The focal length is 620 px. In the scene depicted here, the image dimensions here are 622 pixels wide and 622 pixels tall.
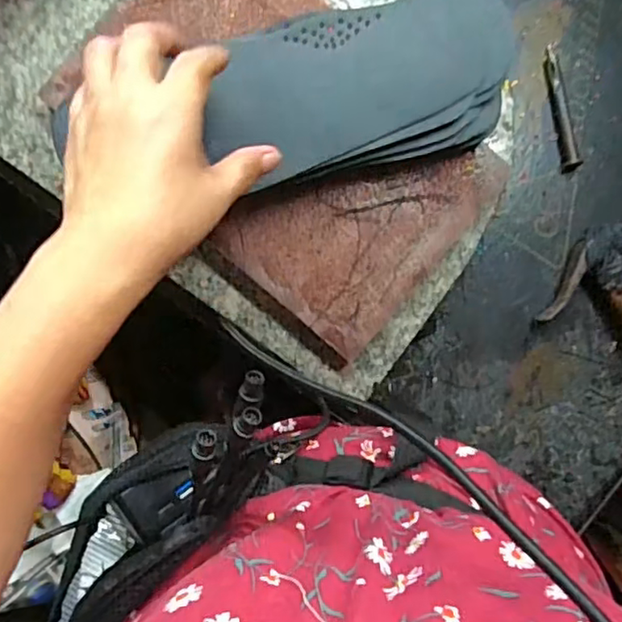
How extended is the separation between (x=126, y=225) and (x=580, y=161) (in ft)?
1.17

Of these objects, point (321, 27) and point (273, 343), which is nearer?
point (321, 27)

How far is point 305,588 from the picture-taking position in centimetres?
26.7

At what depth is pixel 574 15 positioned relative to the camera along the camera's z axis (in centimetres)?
49.5

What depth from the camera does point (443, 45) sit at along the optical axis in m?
0.41

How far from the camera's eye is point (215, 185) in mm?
328

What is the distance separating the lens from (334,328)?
0.45 metres

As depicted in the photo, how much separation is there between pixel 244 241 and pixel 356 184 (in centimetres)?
8.9

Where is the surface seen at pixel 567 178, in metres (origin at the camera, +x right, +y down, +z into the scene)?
(0.201, -0.100, 0.492)

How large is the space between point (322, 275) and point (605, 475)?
0.927 ft

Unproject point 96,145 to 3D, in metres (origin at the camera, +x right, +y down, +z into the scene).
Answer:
(-0.104, -0.079, 0.314)

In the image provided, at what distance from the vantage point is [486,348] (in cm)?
49.0

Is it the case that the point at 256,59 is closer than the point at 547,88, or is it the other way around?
the point at 256,59

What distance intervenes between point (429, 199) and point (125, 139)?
22.2 centimetres

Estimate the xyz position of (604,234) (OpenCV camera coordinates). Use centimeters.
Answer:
(22.4, -5.6, 47.5)

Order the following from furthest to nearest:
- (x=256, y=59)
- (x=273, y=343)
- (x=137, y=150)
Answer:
(x=273, y=343) > (x=256, y=59) > (x=137, y=150)

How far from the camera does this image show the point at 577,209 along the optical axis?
19.40 inches

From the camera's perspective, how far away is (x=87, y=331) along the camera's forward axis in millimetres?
288

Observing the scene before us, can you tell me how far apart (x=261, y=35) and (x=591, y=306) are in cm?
31.7

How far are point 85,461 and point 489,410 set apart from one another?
0.44 m

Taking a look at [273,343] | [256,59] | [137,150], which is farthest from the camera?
[273,343]

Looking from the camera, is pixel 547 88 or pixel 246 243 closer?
pixel 246 243

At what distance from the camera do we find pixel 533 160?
0.49 m
